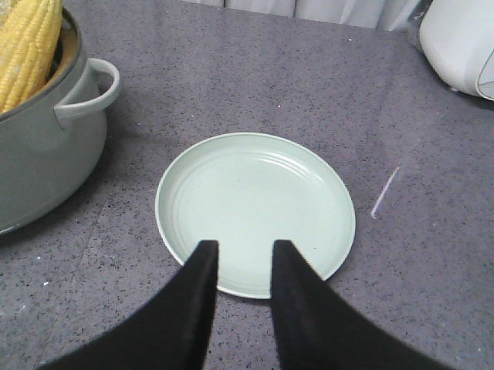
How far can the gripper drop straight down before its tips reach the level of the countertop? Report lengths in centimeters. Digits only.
22
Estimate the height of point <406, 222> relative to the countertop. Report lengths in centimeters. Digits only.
0
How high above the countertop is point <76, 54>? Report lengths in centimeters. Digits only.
14
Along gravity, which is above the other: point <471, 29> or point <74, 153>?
point <471, 29>
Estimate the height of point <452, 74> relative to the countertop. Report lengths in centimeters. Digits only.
3
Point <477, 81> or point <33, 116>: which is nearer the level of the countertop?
point <477, 81>
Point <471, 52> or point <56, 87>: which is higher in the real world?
point <56, 87>
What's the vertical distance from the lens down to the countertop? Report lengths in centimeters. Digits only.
33
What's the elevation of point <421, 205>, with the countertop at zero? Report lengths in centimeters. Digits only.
0
